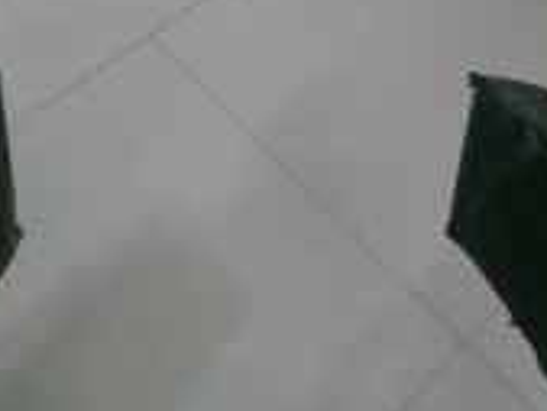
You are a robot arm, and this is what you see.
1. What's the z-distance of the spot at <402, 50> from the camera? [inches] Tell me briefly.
6.5 in.
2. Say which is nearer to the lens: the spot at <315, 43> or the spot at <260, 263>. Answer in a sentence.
The spot at <260, 263> is nearer the lens.
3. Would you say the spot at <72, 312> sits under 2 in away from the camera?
No
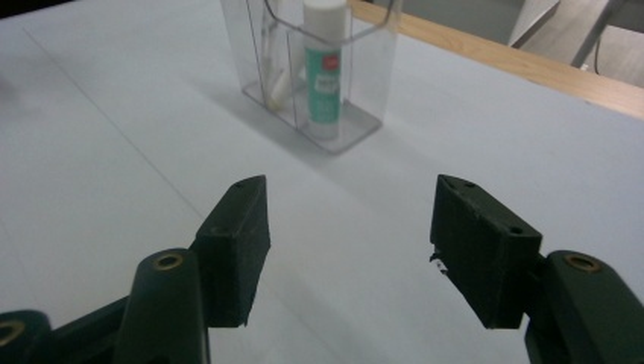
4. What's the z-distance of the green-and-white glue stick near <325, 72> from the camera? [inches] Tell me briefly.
7.7 in.
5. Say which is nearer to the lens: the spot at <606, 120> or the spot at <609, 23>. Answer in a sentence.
The spot at <606, 120> is nearer the lens.
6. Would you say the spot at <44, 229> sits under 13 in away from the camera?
Yes
